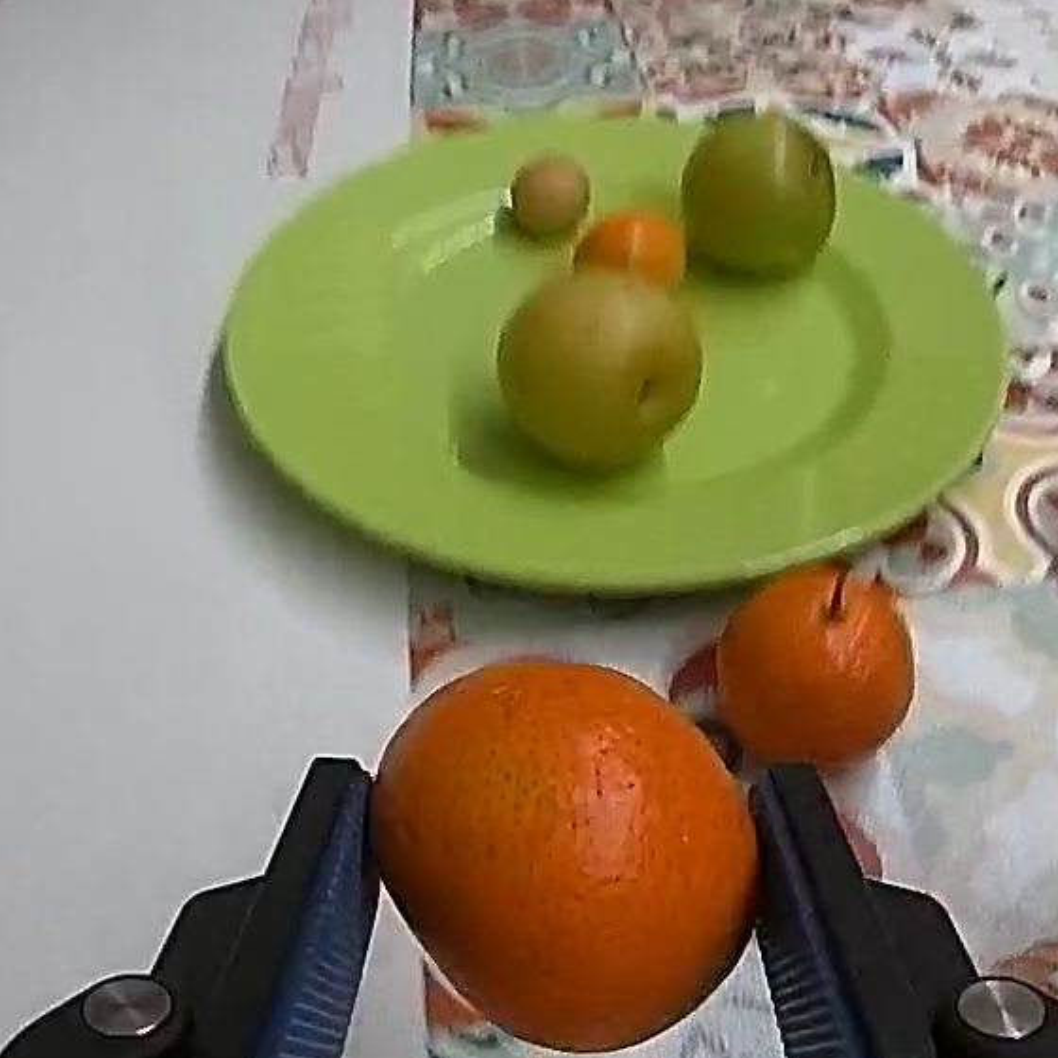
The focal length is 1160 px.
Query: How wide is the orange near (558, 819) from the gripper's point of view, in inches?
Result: 1.3 in
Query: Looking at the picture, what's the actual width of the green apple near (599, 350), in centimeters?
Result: 5.0 cm
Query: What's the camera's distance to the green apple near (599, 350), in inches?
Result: 10.7 in
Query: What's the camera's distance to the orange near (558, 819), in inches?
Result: 3.9 in
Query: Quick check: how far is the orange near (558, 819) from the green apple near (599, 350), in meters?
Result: 0.183 m
